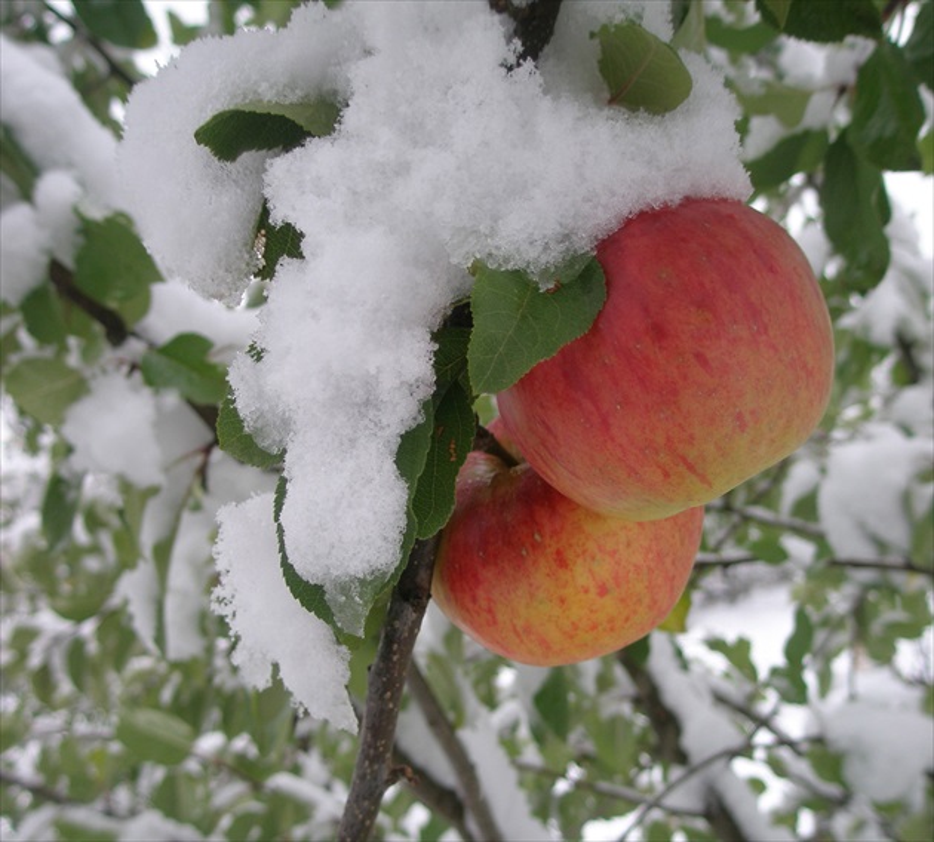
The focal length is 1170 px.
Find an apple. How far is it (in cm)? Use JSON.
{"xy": [681, 365], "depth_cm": 25.4}
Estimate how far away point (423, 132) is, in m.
0.27
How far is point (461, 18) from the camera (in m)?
0.29
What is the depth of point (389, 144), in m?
0.27
